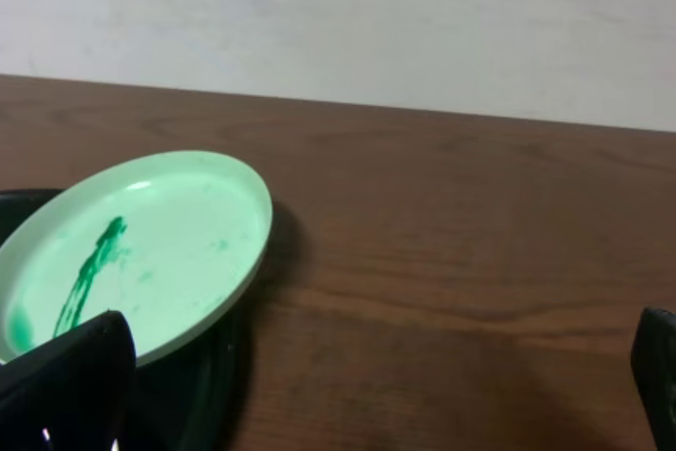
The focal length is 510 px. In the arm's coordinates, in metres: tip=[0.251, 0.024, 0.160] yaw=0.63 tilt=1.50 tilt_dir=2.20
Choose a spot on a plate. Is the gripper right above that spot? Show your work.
Plate: at (144, 245)
Where the gripper would land: below the picture
Offset right in the picture ≈ -0.158 m
Offset up in the picture ≈ 0.214 m
Picture right, in the arm's axes = (cos(yaw), sin(yaw)) = (cos(0.63), sin(0.63)) = (0.808, 0.589)
Picture up, in the arm's axes = (-sin(yaw), cos(yaw)) = (-0.589, 0.808)
Move = offset right × picture right + offset up × picture up = -0.158 × (0.808, 0.589) + 0.214 × (-0.589, 0.808) = (-0.254, 0.080) m
New position = tip + move = (0.251, 0.024) + (-0.254, 0.080) = (-0.003, 0.104) m
Distance to move = √((-0.254)² + 0.080²) = 0.266 m
Lined up (within 0.02 m)? 0.266 ≥ 0.02, so no
